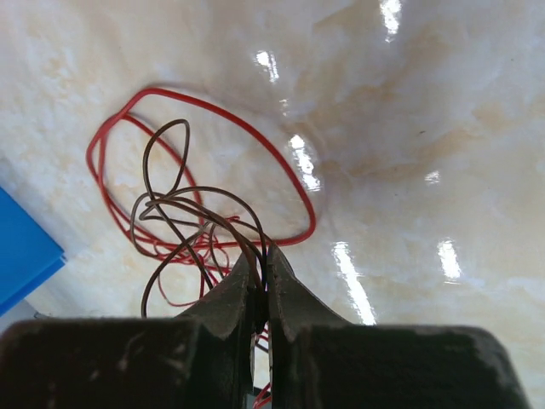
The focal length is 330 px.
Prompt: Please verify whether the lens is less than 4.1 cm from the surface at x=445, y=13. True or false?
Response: false

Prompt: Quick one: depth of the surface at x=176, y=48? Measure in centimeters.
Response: approximately 15.0 cm

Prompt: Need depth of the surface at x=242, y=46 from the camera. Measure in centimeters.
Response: approximately 13.5 cm

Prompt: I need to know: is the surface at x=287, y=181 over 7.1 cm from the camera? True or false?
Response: true

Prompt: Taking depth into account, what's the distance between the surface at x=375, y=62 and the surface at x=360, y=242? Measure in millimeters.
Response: approximately 86 mm

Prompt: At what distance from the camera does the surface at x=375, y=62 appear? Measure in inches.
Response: approximately 4.5 in

